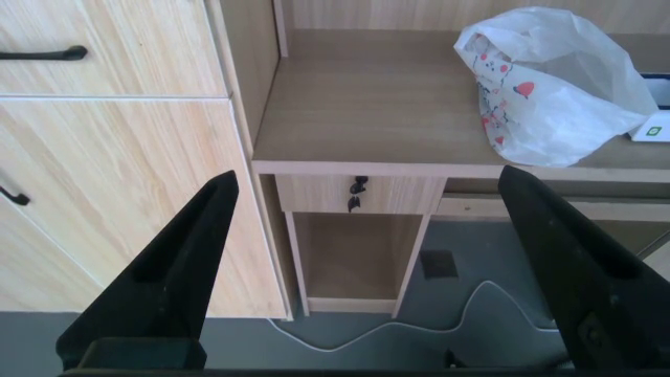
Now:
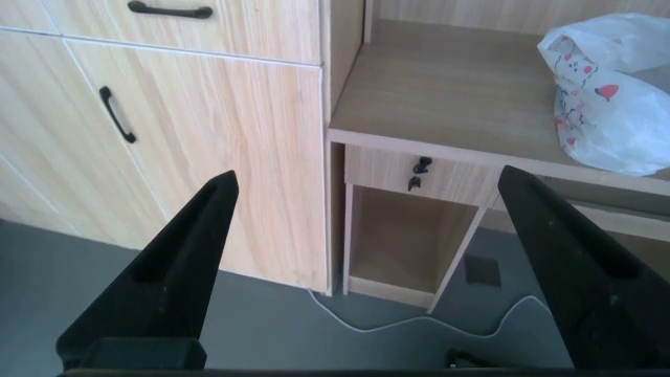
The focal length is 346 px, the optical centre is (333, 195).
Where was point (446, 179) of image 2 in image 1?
[386, 194]
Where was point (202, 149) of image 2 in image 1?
[114, 199]
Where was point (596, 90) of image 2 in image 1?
[514, 88]
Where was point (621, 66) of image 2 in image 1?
[532, 57]
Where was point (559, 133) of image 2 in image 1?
[487, 132]
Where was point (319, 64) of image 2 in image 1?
[227, 95]
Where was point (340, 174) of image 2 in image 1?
[276, 203]
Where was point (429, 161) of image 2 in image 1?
[365, 179]
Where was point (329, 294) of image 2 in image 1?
[290, 319]
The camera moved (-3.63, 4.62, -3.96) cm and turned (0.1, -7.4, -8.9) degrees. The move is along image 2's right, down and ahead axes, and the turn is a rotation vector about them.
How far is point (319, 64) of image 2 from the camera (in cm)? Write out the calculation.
Match in image 1: (227, 95)
Lens distortion: small
Corrected for the turn = (227, 95) rotated by (-0.1, 7.4, 8.9) degrees = (290, 87)
Parallax in x = 290 - 319 = -29 px
Pixels from centre = 290 - 333 = -43 px
Depth = (focal length · move right - pixels from centre · move ahead) / parallax = (346 · (-3.63) - (-43) · (-3.96)) / (-29) = (-1255.98 - 170.28) / (-29) = -1426.26 / (-29) = 49.2 cm
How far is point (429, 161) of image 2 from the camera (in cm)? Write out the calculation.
Match in image 1: (365, 179)
Lens distortion: small
Corrected for the turn = (365, 179) rotated by (-0.1, 7.4, 8.9) degrees = (413, 188)
Parallax in y = 188 - 161 = 27 px
Pixels from centre = 188 - 195 = -7 px
Depth = (focal length · move down - pixels from centre · move ahead) / parallax = (346 · 4.62 - (-7) · (-3.96)) / 27 = (1598.52 - 27.72) / 27 = 1570.8 / 27 = 58.2 cm
